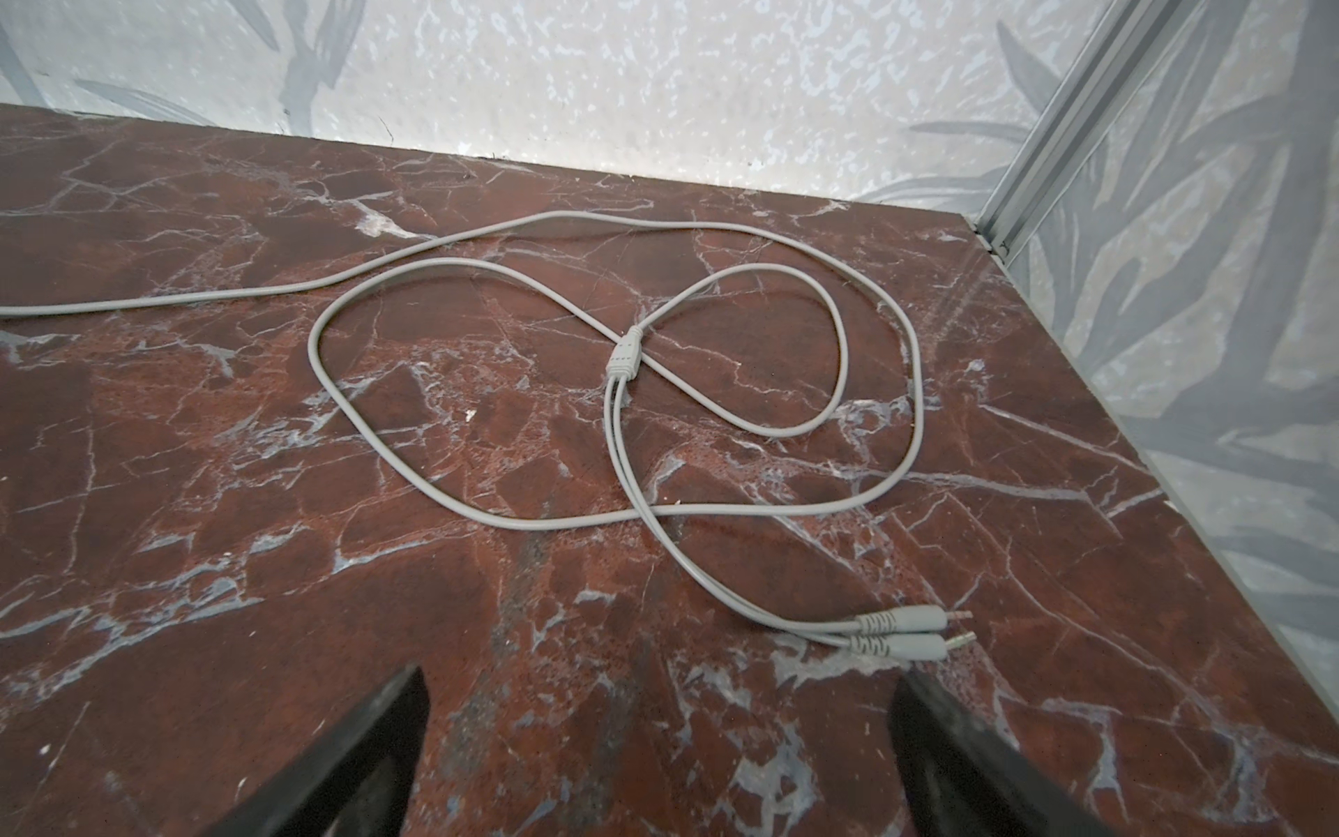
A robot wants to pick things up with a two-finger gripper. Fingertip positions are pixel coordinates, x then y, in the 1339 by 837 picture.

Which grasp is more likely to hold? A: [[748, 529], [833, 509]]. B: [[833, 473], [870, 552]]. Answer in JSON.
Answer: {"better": "B", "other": "too_narrow"}

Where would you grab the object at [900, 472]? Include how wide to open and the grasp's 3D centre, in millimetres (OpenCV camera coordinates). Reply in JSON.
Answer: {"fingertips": [[808, 490], [841, 551]], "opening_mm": 27, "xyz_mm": [72, 39, 198]}

